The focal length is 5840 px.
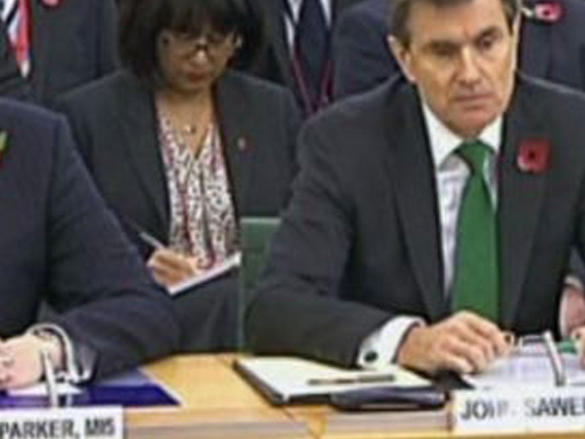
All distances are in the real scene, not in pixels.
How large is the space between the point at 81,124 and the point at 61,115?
1.04 metres

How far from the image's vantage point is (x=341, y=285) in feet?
30.8

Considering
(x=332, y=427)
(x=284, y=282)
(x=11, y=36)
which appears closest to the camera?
(x=332, y=427)

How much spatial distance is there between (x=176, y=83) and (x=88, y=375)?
3025mm

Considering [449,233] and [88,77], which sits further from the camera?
[88,77]

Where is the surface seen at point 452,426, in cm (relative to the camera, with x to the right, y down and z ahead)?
(21, 28, 777)

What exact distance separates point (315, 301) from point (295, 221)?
0.39 meters

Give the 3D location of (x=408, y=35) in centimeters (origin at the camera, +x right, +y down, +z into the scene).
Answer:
(19, -29, 936)

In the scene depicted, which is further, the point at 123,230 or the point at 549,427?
the point at 123,230

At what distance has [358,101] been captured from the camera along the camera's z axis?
9.51 meters

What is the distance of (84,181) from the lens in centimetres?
934

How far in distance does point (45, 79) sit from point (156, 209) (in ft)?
2.62

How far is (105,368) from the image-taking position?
343 inches

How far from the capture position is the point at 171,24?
11.5m

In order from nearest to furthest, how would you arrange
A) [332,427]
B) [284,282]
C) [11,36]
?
1. [332,427]
2. [284,282]
3. [11,36]

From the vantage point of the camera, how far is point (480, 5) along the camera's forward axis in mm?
9247

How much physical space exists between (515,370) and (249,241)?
139 centimetres

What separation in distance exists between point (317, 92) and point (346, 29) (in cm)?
103

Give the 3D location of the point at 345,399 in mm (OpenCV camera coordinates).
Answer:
(73, 247, 8014)

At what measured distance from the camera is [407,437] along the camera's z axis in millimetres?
7713

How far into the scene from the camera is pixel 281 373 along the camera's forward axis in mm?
8552

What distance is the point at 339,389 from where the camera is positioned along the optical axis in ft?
26.7

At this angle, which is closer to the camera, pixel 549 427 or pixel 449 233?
pixel 549 427
